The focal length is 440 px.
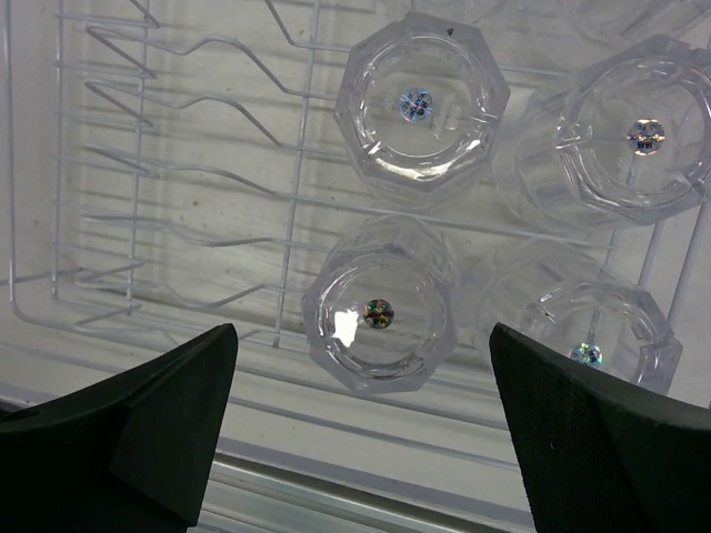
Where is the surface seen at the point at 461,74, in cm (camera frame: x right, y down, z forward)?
(3.5, -7.3, 15.9)

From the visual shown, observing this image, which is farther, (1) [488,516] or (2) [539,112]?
(1) [488,516]

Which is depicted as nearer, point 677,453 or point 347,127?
point 677,453

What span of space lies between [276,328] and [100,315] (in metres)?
0.142

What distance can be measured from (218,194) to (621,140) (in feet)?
0.790

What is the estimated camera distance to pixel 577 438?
9.7 cm

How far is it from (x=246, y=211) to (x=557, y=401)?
0.242 m

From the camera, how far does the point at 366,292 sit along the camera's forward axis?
17.9cm

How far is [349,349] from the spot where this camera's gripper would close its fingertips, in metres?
0.037

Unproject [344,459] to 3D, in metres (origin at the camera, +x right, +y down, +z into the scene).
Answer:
(-0.014, 0.136, 0.319)

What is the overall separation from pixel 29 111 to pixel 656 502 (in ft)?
1.342

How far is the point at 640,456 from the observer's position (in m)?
0.075

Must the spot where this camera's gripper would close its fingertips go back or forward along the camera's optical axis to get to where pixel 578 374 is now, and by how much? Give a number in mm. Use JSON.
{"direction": "back", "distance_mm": 47}

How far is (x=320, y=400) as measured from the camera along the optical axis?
0.314 metres

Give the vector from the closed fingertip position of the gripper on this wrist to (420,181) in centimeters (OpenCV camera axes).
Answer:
(2.3, -5.3, 1.9)

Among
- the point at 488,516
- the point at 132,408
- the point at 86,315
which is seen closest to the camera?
the point at 132,408

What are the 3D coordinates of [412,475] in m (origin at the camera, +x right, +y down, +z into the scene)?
(0.035, 0.146, 0.313)

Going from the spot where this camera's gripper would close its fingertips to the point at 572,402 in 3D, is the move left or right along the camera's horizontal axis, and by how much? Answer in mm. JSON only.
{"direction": "right", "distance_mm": 49}

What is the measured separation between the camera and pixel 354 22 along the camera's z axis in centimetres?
26.4

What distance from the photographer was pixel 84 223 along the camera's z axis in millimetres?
321

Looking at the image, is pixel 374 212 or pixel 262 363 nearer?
pixel 374 212

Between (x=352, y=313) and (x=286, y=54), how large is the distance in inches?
7.37

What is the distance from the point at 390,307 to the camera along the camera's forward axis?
0.588 ft

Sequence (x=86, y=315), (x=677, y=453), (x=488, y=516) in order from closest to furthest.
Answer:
1. (x=677, y=453)
2. (x=488, y=516)
3. (x=86, y=315)

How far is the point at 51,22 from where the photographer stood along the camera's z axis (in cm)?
29.9

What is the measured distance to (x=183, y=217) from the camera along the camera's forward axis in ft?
1.008

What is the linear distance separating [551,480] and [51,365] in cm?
38.5
